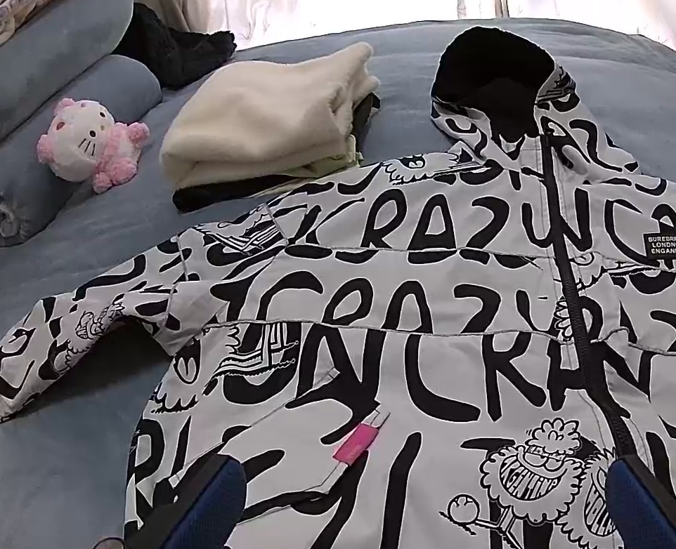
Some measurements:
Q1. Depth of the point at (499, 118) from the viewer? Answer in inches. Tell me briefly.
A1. Roughly 22.1in from the viewpoint.

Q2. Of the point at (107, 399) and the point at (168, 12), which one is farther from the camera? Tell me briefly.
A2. Farther: the point at (168, 12)

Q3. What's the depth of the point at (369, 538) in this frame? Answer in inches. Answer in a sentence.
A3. I'd say 7.6in.

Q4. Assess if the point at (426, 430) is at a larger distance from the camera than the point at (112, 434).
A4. No.

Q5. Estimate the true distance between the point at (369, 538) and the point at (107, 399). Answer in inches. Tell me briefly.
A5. ~11.1in

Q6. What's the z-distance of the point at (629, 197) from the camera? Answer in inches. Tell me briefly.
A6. Around 15.8in.

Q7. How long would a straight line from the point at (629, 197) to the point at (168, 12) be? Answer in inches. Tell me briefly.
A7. Estimated: 59.7in.

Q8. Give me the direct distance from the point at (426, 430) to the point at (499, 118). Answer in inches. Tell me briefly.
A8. Best guess: 18.9in.

